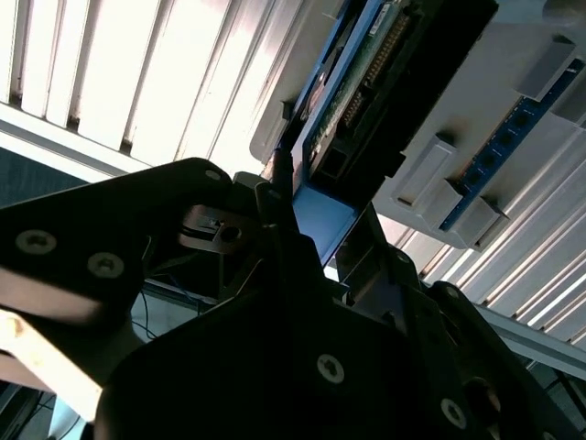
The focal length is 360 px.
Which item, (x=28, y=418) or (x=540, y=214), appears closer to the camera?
(x=540, y=214)

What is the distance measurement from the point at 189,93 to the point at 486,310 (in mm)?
338

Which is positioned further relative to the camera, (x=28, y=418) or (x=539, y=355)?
(x=28, y=418)

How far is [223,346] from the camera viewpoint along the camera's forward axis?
6.6 centimetres

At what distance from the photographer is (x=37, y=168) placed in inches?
44.01

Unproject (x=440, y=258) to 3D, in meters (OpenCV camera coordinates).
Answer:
(0.135, 0.036, 0.327)

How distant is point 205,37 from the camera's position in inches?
9.19

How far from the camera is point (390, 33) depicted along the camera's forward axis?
0.328 feet

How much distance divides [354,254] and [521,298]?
0.308 m

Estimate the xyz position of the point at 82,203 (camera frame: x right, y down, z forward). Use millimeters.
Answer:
(-46, -3, 79)

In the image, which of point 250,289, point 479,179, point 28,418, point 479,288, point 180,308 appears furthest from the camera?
point 28,418

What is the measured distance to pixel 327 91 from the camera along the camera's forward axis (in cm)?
14.4

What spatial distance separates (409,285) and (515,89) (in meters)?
0.209

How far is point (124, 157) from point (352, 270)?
0.220 m

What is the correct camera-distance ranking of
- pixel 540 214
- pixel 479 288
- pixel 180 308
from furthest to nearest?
1. pixel 180 308
2. pixel 479 288
3. pixel 540 214

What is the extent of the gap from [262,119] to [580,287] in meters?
0.340

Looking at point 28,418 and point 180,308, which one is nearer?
point 180,308

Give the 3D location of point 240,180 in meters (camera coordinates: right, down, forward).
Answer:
(-0.018, -0.013, 0.125)

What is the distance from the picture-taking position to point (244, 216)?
0.107 meters

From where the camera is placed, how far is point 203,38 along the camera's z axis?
0.234 metres

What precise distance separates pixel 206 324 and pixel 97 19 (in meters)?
0.241

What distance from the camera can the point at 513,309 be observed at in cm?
36.0

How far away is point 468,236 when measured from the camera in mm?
287
